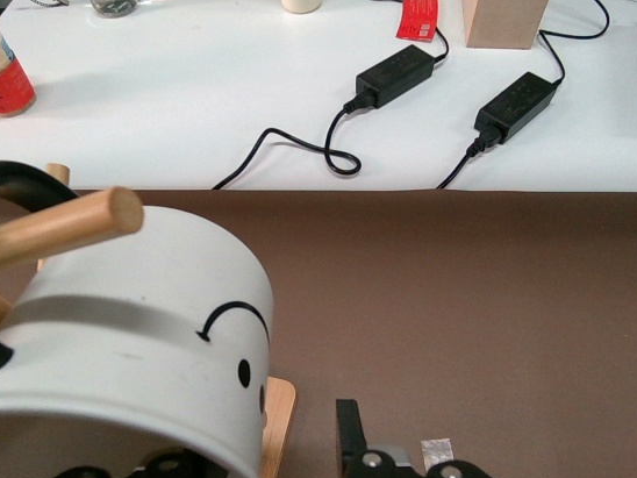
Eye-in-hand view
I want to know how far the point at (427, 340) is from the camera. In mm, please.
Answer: 417
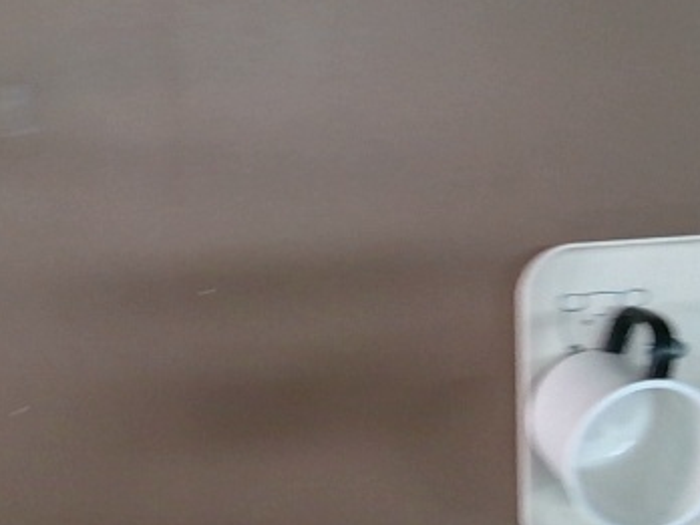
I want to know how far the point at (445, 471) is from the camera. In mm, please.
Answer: 534
